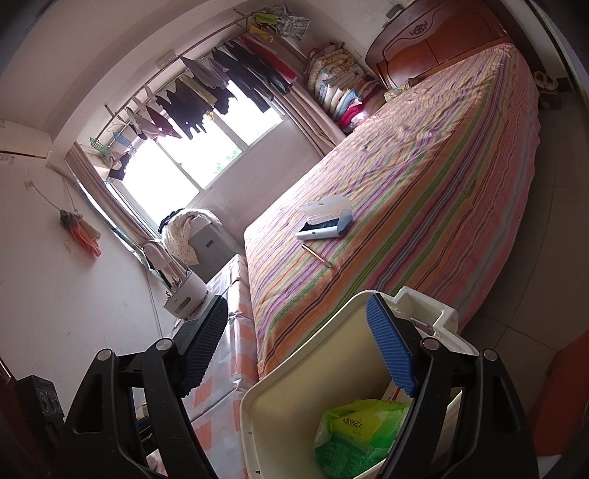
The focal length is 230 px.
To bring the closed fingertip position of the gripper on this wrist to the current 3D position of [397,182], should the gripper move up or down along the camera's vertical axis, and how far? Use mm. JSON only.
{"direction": "up", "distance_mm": 146}

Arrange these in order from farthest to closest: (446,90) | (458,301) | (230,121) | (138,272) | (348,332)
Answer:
(230,121), (138,272), (446,90), (458,301), (348,332)

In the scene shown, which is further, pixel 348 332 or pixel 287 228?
pixel 287 228

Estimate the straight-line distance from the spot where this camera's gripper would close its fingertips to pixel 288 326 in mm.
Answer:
213

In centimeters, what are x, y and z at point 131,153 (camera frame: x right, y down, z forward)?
(-157.4, -84.2, 162.8)

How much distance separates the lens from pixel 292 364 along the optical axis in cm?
23.1

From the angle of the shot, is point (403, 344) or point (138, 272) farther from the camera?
point (138, 272)

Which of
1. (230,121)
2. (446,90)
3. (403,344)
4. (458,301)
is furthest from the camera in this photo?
(230,121)

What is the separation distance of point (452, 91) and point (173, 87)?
2552mm

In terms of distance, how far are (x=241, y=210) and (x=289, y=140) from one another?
1089 mm

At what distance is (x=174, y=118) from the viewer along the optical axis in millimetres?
1869

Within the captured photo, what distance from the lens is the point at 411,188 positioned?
34.8 centimetres

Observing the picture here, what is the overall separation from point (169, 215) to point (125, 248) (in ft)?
2.620

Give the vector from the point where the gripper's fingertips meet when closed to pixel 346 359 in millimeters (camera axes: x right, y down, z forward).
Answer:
(60, 104, 110)

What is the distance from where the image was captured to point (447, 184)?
0.341 meters

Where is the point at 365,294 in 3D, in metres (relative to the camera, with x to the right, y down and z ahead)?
(0.076, 0.057, 0.235)

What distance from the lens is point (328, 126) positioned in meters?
2.474

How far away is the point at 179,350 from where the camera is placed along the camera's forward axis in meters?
0.069

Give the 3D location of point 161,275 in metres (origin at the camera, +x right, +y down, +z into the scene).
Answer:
(-1.143, 0.289, 1.678)

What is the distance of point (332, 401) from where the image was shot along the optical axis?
238mm

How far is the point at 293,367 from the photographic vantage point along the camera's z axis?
0.757 feet

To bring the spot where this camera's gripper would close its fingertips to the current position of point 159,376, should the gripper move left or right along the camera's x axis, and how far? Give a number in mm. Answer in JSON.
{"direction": "left", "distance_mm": 43}

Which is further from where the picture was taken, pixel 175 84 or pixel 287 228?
pixel 175 84

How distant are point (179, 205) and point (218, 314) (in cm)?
286.2

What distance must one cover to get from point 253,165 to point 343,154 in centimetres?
188.2

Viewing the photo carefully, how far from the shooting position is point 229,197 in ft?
8.779

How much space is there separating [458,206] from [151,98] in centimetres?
259.9
